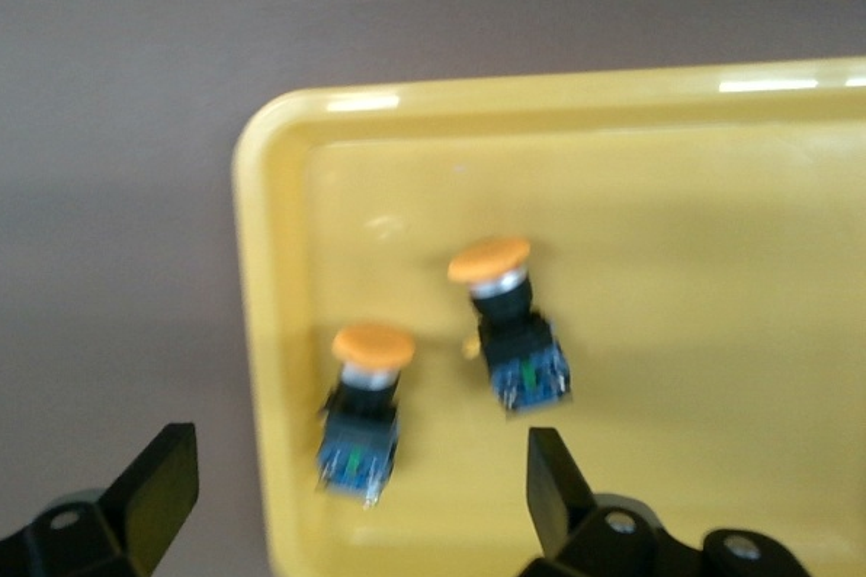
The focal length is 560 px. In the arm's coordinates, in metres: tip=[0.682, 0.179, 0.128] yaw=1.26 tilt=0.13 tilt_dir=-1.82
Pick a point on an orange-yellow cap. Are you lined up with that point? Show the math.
Orange-yellow cap: pixel (374, 348)
Spot straight below the gripper: (412, 319)
Error right in the picture ~ -0.017 m
Error up in the picture ~ -0.009 m
Picture right, in the arm's axes = (cos(yaw), sin(yaw)) = (cos(1.26), sin(1.26)) = (0.306, 0.952)
Picture up, in the arm's axes = (-sin(yaw), cos(yaw)) = (-0.952, 0.306)
Move = error right * picture right + error up * picture up = -0.017 * (0.306, 0.952) + (-0.009) * (-0.952, 0.306) = (0.003, -0.019) m
New position = tip + move = (0.682, 0.179) + (0.003, -0.019) = (0.685, 0.160) m
Distance to move = sqrt(0.003**2 + (-0.019)**2) = 0.019 m
Lined up (within 0.02 m)? 0.019 < 0.02, so yes
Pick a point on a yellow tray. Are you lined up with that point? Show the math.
Yellow tray: pixel (686, 202)
Spot straight below the gripper: (412, 319)
Error right in the picture ~ 0.132 m
Error up in the picture ~ 0.060 m
Picture right, in the arm's axes = (cos(yaw), sin(yaw)) = (cos(1.26), sin(1.26)) = (0.306, 0.952)
Picture up, in the arm's axes = (-sin(yaw), cos(yaw)) = (-0.952, 0.306)
Move = error right * picture right + error up * picture up = 0.132 * (0.306, 0.952) + 0.060 * (-0.952, 0.306) = (-0.017, 0.144) m
New position = tip + move = (0.682, 0.179) + (-0.017, 0.144) = (0.665, 0.323) m
Distance to move = sqrt((-0.017)**2 + 0.144**2) = 0.145 m
Lined up (within 0.02 m)? 0.145 >= 0.02, so no
